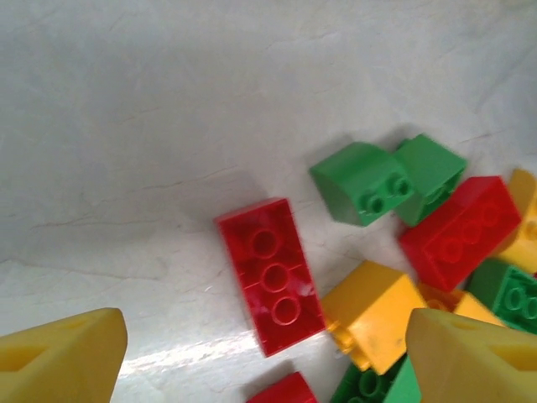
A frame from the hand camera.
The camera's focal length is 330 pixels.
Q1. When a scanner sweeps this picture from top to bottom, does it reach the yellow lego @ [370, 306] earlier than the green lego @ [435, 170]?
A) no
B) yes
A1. A) no

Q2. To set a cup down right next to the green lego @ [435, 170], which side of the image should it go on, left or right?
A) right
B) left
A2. A) right

